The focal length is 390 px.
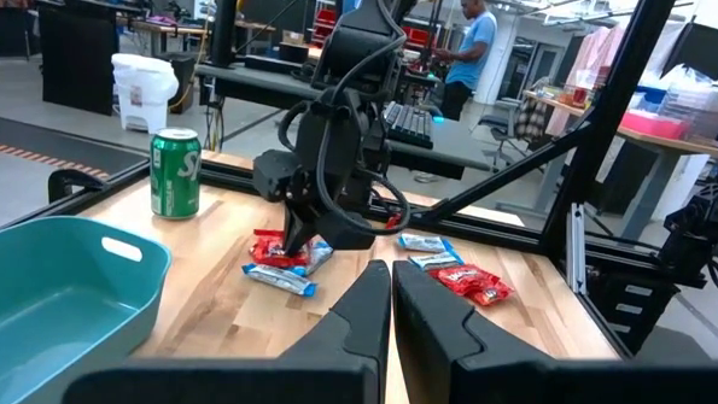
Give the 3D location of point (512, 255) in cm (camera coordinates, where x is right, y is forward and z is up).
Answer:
(26.4, 67.4, -9.2)

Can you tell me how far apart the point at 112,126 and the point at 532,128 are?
12.145 ft

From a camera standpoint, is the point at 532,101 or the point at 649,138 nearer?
the point at 649,138

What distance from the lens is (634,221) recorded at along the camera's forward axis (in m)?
2.129

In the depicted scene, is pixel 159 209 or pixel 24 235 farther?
pixel 159 209

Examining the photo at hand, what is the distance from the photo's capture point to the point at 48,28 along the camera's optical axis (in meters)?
3.451

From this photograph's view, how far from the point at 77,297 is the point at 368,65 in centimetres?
37.1

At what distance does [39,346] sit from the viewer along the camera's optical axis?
323 millimetres

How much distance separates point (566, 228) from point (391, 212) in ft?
0.984

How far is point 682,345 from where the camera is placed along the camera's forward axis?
2.065 meters

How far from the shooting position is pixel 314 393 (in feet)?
0.115

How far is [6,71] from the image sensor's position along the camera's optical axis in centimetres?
426.1

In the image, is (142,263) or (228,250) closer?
(142,263)

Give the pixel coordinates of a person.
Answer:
(468, 48)

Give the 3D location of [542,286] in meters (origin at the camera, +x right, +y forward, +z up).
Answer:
(0.280, 0.595, -0.129)

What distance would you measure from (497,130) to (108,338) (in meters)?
4.118

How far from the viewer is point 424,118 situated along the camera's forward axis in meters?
1.345

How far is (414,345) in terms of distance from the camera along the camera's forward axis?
0.265ft
